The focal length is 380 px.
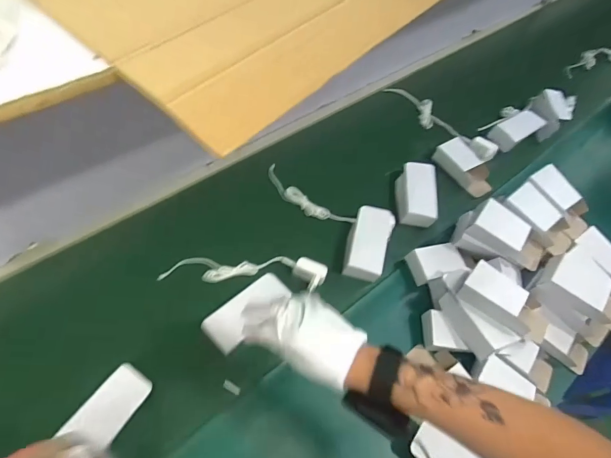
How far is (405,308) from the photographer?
2.395 feet

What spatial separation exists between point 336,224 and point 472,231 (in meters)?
0.256

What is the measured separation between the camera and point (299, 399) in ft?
2.071

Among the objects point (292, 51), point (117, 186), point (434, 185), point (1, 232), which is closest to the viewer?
point (292, 51)

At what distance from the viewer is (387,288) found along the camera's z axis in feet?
2.445

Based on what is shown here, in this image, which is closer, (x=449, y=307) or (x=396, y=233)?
(x=449, y=307)

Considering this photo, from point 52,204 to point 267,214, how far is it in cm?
40.7

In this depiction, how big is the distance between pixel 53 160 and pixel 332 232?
53.2 centimetres

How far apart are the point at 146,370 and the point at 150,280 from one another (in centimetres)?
17.5

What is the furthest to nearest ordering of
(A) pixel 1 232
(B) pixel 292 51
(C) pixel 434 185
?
(C) pixel 434 185
(A) pixel 1 232
(B) pixel 292 51

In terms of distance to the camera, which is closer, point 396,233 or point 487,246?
point 487,246

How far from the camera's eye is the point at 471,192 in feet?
2.986

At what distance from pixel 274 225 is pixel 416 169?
1.104ft

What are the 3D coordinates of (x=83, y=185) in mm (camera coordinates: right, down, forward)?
(-420, -83, 698)

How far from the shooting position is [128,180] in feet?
2.448

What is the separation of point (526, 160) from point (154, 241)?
3.151ft

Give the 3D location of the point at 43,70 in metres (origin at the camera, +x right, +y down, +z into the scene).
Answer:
(-0.229, -0.138, 0.320)

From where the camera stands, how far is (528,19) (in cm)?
156.9

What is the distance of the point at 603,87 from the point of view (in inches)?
48.86

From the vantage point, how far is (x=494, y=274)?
2.278ft

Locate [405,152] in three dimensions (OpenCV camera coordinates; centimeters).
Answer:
(24.5, -18.8, 93.8)

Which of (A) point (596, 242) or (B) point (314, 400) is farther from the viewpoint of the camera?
(A) point (596, 242)

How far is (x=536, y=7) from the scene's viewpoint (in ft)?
4.815
